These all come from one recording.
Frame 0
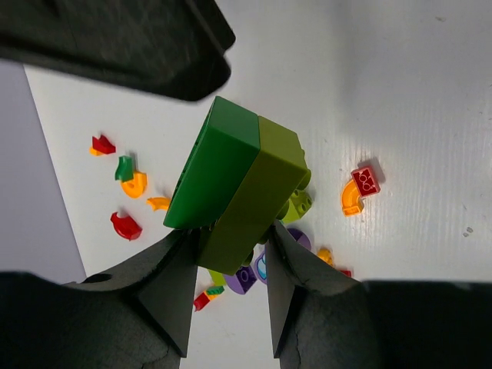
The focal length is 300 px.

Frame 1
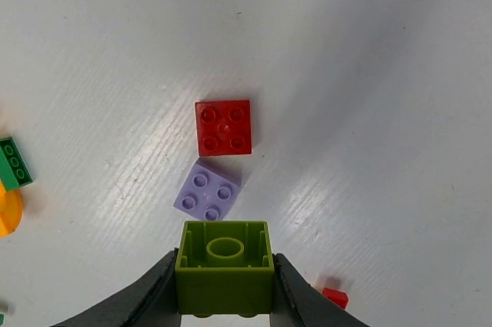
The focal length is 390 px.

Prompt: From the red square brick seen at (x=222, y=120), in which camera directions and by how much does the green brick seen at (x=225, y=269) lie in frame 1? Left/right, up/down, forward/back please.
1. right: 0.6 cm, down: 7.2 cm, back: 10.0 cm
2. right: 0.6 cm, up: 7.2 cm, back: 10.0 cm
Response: 1

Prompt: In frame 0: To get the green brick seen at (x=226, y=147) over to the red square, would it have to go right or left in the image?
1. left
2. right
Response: 2

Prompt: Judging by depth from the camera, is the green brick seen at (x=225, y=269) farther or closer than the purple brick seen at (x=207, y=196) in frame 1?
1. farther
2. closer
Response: 2

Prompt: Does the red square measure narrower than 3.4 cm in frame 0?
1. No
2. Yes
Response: 2

